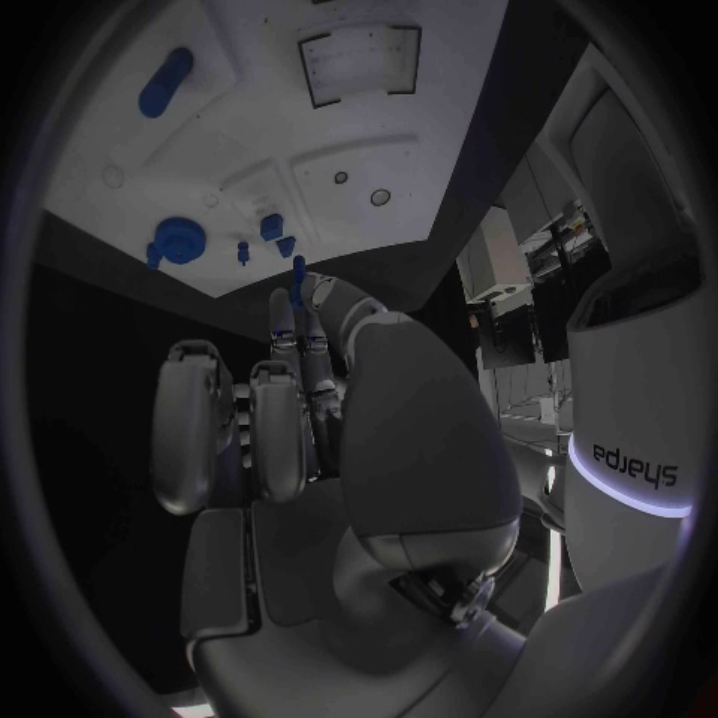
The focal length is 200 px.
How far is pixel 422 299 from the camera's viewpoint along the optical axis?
0.600 meters

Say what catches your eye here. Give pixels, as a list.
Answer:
- small blue peg (298, 277)

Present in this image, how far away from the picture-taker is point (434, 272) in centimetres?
42.9

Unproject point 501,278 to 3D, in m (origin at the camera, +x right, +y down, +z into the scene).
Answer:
(1.111, -0.479, 1.232)

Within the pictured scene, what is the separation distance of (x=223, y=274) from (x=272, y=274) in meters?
0.081

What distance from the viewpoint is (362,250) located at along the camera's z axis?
11.71 inches

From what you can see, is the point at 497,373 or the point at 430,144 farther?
the point at 497,373

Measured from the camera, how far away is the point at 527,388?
9.751 feet

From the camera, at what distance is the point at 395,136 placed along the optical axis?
13.0cm

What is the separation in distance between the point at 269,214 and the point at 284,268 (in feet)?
0.391

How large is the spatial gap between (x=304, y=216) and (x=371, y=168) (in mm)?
86

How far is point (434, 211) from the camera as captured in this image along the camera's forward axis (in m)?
0.234

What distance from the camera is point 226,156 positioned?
0.364 feet

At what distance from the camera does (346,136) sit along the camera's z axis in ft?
0.416

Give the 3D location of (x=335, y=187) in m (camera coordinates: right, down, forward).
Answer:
(-0.018, -0.135, 0.172)

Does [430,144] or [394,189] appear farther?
[394,189]

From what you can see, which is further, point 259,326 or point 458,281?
point 458,281

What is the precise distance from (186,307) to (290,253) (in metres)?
0.262
